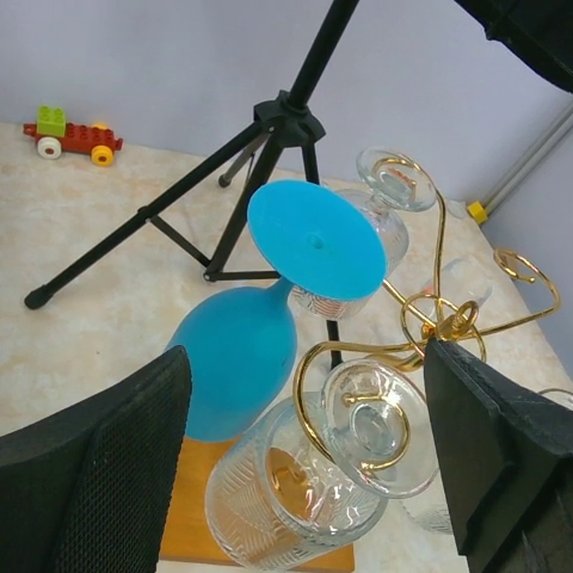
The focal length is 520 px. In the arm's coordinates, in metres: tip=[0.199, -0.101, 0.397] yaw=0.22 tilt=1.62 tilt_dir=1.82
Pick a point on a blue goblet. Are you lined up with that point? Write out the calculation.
Blue goblet: pixel (314, 235)
Spot straight below the gripper: below the picture
Gap right in the picture ≈ 0.018 m
Gap up in the picture ≈ 0.104 m
Picture right, in the arm's axes = (cos(yaw), sin(yaw)) = (cos(0.22), sin(0.22)) = (0.976, 0.218)
Picture up, in the arm's axes = (-sin(yaw), cos(yaw)) = (-0.218, 0.976)
Move = gap right × picture right + gap up × picture up = 0.018 × (0.976, 0.218) + 0.104 × (-0.218, 0.976) = (-0.005, 0.105) m
Target = tip + move = (0.199, -0.101) + (-0.005, 0.105) = (0.194, 0.004) m
Length of the move = √((-0.005)² + 0.105²) = 0.105 m
Lined up (within 0.02 m)? 0.105 ≥ 0.02, so no
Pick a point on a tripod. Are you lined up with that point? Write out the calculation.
Tripod: pixel (285, 128)
Spot straight below the gripper: below the picture
Gap right in the picture ≈ 0.023 m
Gap up in the picture ≈ 0.328 m
Picture right, in the arm's axes = (cos(yaw), sin(yaw)) = (cos(0.22), sin(0.22)) = (0.976, 0.218)
Picture up, in the arm's axes = (-sin(yaw), cos(yaw)) = (-0.218, 0.976)
Move = gap right × picture right + gap up × picture up = 0.023 × (0.976, 0.218) + 0.328 × (-0.218, 0.976) = (-0.049, 0.325) m
Target = tip + move = (0.199, -0.101) + (-0.049, 0.325) = (0.150, 0.224) m
Length of the move = √((-0.049)² + 0.325²) = 0.329 m
Lined up (within 0.02 m)? 0.329 ≥ 0.02, so no
